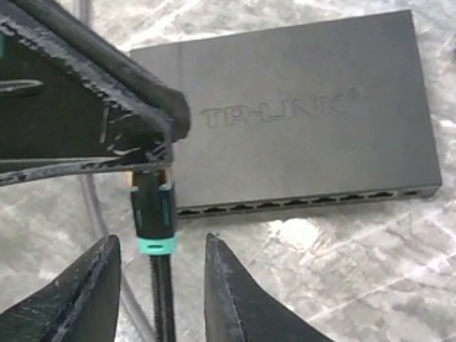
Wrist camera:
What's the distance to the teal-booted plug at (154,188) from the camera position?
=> Looks like 0.154 m.
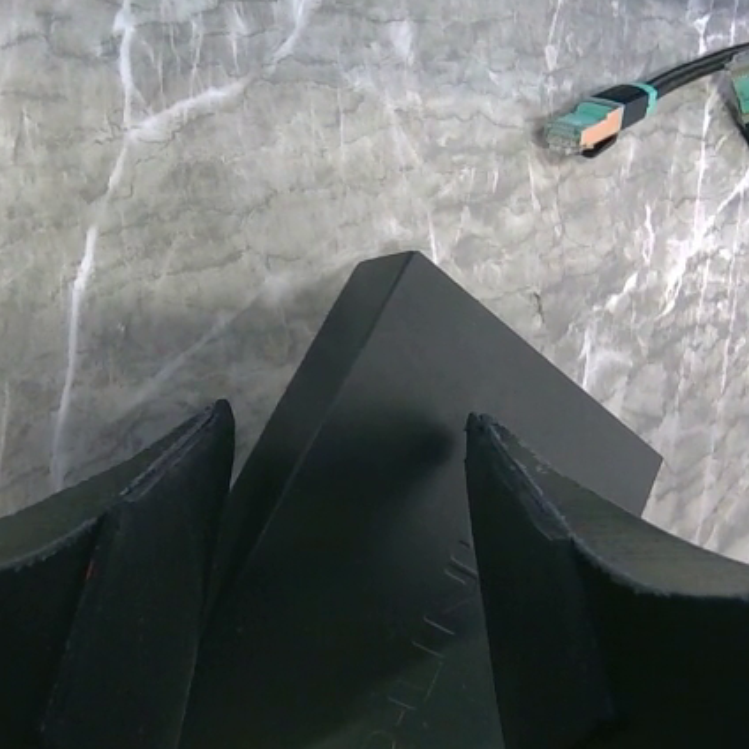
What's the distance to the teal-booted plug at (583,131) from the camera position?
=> Looks like 0.197 m.
